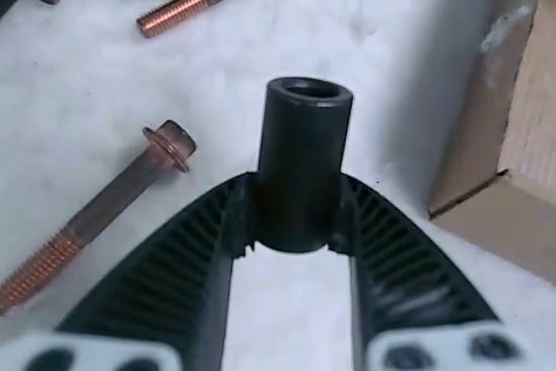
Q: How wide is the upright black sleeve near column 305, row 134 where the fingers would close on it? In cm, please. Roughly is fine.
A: Looks like 2 cm.
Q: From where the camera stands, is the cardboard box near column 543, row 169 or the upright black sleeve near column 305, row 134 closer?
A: The upright black sleeve, by the look of it.
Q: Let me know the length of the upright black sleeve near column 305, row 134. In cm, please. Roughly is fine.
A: Around 4 cm long.
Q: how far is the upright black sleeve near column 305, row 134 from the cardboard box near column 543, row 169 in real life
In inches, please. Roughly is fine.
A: They're about 5 in apart.
